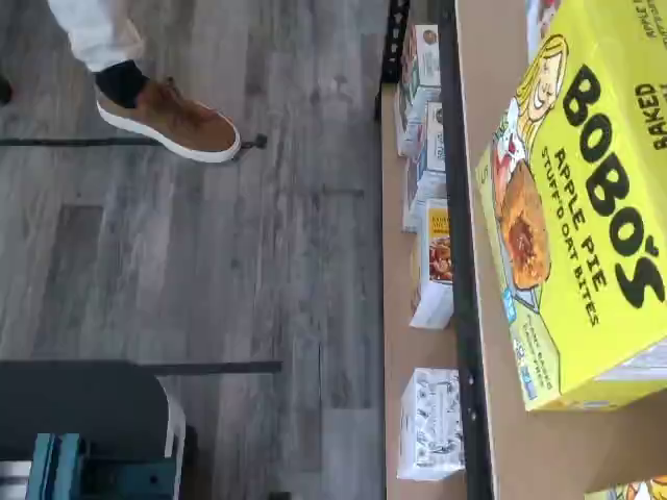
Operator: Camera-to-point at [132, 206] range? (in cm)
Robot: 125 centimeters
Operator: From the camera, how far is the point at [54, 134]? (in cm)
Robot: 133 centimeters
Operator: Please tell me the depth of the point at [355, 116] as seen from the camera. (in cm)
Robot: 133 centimeters
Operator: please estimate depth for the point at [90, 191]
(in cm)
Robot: 127 centimeters
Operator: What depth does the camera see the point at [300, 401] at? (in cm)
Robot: 109 centimeters
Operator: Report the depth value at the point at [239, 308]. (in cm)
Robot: 116 centimeters
